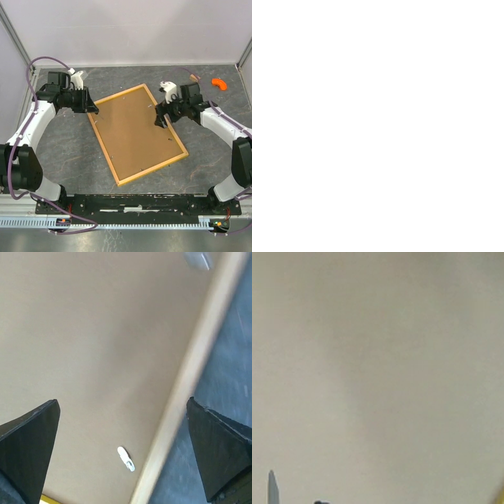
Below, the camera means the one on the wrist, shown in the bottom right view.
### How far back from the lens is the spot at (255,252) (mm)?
Roughly 310 millimeters.

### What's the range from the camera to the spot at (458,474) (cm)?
Around 42.5 centimeters.

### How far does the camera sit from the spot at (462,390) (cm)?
It's roughly 42.2 centimeters from the lens.

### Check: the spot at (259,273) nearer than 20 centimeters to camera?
No

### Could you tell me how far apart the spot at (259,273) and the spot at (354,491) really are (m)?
roughly 0.150 meters

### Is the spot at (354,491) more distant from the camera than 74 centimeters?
No

